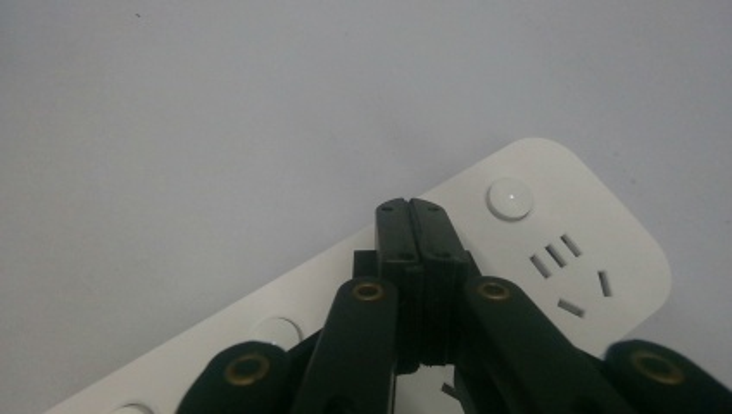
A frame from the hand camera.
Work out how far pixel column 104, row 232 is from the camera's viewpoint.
0.15 m
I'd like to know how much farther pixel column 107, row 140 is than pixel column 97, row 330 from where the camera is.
0.03 m
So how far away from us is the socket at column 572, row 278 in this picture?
0.11 m
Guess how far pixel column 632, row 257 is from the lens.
0.11 m
